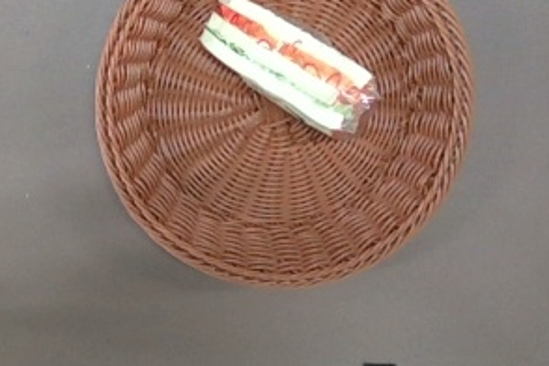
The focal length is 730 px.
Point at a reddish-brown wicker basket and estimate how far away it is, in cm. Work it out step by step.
Location: (258, 198)
Edge pixels: (98, 99), (471, 99)
Size in the image = 471 - 98 = 373 px
Physical size ~ 28.9 cm
Depth = focal length * physical size / size in the image = 730 * 28.9 / 373 = 56.6 cm
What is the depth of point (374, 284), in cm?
64.3
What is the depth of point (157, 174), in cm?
60.6
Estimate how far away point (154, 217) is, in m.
0.591
